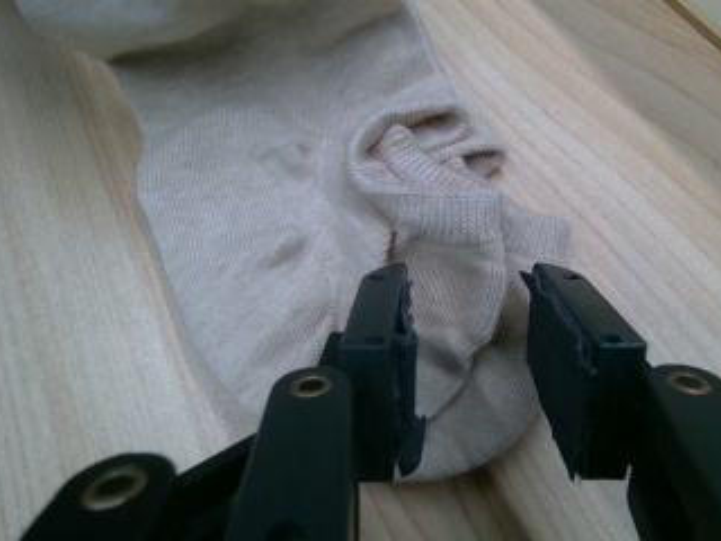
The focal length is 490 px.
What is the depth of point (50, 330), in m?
0.116
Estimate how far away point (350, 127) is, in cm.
12.5
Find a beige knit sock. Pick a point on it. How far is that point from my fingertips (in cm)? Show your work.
Where the fingertips would meet: at (466, 299), depth ≈ 11.2 cm
Beige knit sock: at (321, 152), depth ≈ 12.2 cm
Ahead = object depth - fingertip depth = 12.2 - 11.2 = 1.0 cm
Right of the fingertips ≈ -3.5 cm
Down from the fingertips ≈ -3.6 cm
Distance = sqrt(ahead^2 + right^2 + down^2) = sqrt(1.0^2 + (-3.5)^2 + (-3.6)^2) = 5.1 cm
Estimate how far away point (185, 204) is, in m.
0.115
